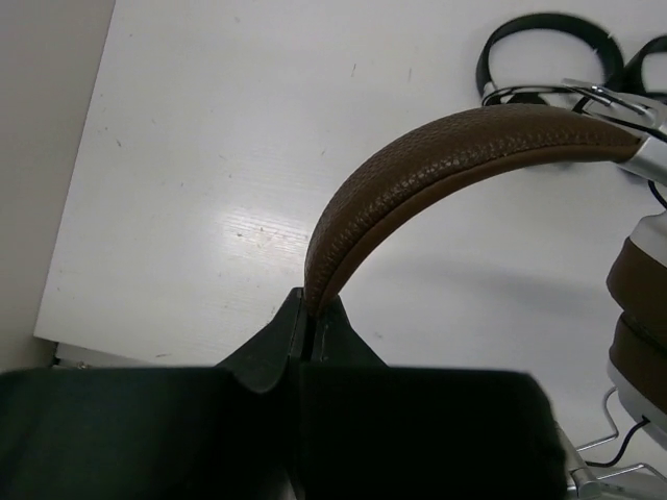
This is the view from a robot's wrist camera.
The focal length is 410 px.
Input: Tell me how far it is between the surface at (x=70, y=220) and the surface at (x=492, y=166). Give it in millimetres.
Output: about 510 mm
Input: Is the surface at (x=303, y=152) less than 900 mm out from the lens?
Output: yes
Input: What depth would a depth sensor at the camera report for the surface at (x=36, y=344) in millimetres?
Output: about 470 mm
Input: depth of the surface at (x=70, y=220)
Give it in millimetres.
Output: about 472 mm
